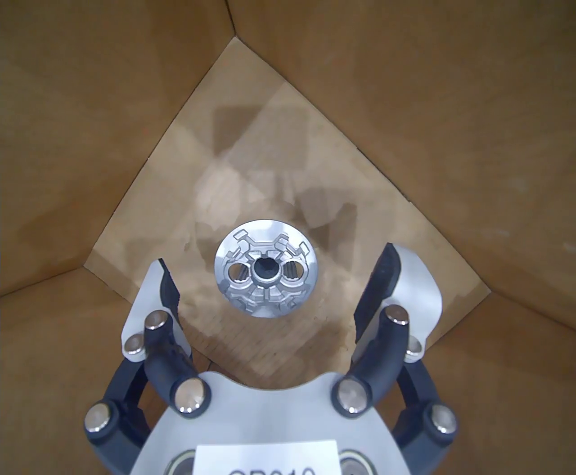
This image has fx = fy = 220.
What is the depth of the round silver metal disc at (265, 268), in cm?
11.7
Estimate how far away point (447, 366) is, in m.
0.17
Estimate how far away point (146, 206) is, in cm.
17.0
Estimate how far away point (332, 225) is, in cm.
17.2
